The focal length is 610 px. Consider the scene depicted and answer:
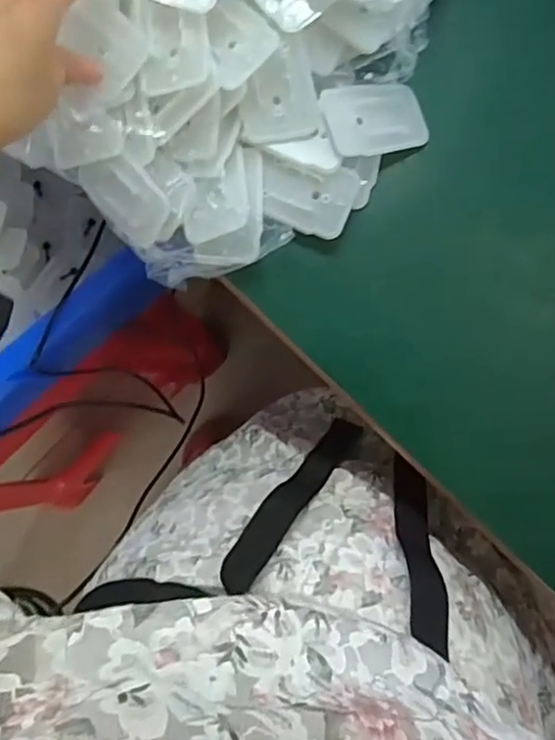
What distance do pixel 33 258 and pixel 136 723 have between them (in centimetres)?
46.0

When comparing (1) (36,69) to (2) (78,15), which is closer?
(1) (36,69)

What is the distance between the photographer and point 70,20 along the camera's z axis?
0.326 m

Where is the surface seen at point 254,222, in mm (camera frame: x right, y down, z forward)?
(-13, -88, 355)

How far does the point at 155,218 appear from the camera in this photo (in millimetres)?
352

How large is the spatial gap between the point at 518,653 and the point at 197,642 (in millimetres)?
259

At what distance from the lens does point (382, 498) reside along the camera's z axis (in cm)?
42.4

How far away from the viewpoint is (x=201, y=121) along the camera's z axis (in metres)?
0.339

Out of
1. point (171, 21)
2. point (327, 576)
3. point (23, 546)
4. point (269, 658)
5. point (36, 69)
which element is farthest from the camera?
point (23, 546)

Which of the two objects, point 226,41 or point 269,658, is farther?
point 226,41

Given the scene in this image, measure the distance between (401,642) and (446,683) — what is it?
0.028 m

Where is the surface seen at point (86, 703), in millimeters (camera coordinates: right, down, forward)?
(-49, 86, 179)

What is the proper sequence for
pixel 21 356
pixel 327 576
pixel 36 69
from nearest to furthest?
1. pixel 36 69
2. pixel 327 576
3. pixel 21 356

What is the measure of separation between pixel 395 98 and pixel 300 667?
0.305 meters

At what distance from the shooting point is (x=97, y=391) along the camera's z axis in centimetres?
96.1

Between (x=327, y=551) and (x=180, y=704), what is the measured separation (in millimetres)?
205

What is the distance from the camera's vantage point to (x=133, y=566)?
416 millimetres

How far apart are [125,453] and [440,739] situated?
36.60 inches

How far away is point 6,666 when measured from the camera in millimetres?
194

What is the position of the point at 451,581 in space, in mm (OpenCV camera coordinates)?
(109, 129, 392)

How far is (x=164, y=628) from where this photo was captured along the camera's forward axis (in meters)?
0.219

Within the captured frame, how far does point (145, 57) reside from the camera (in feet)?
1.073

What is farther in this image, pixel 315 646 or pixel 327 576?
pixel 327 576
